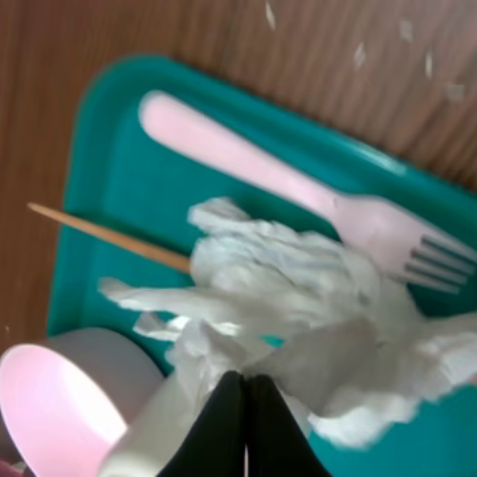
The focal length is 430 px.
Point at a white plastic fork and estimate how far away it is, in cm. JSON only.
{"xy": [380, 229], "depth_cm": 16.1}
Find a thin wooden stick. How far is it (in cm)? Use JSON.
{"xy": [118, 239], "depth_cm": 22.0}
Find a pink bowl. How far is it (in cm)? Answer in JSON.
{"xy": [44, 392], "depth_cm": 27.8}
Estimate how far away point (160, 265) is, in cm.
23.4
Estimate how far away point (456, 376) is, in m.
0.143
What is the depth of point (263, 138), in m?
0.184
